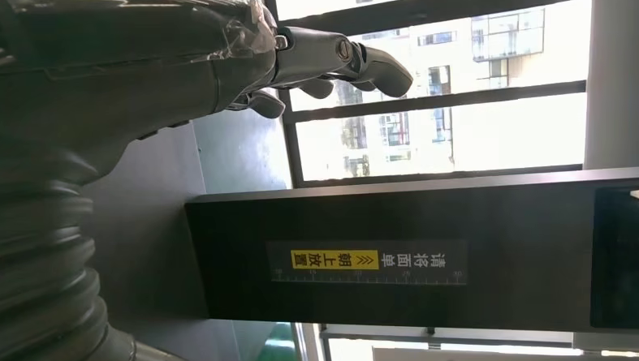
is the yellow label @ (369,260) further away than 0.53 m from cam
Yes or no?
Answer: no
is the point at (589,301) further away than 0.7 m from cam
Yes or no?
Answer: no
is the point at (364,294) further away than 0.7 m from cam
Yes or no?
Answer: no
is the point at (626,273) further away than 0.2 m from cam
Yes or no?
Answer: yes
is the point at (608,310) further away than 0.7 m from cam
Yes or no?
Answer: no
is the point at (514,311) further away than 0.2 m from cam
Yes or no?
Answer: yes
